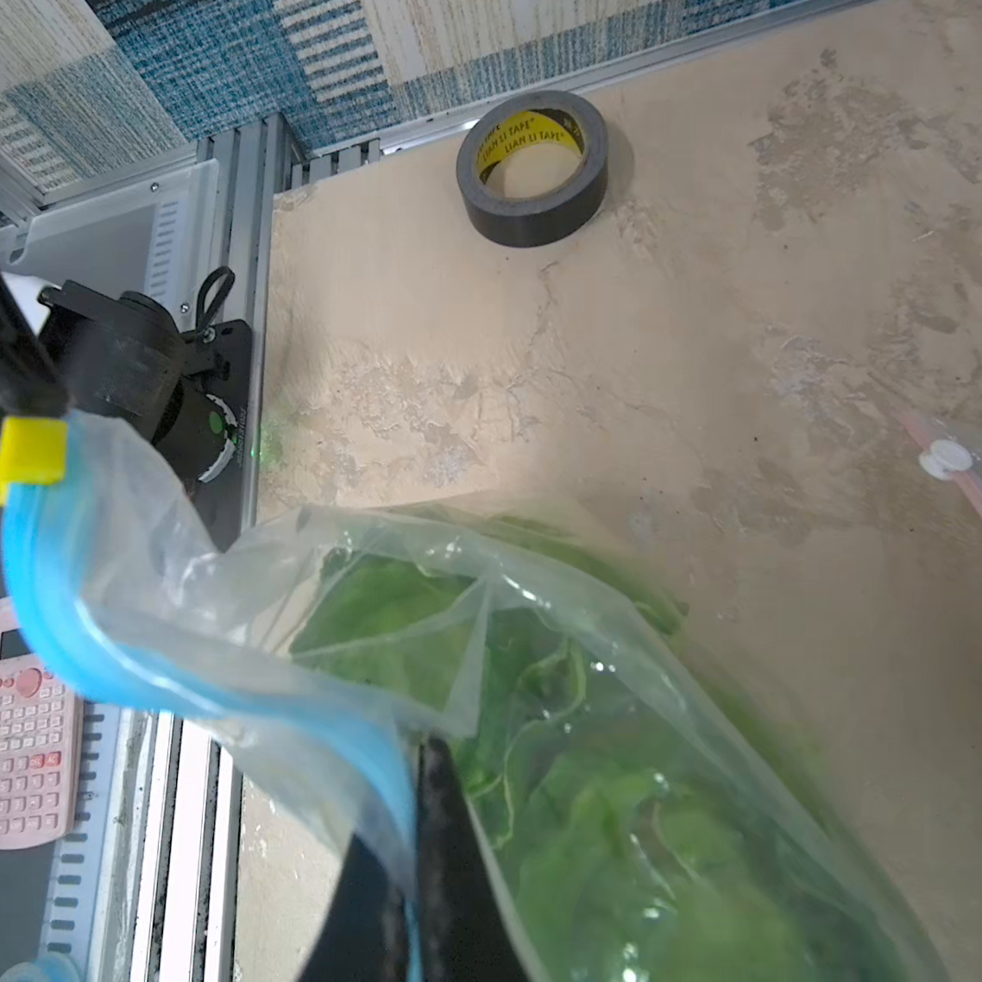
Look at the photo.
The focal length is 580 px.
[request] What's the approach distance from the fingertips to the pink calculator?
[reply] The pink calculator is 8.0 inches ahead.
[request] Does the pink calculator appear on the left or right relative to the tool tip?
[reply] Left!
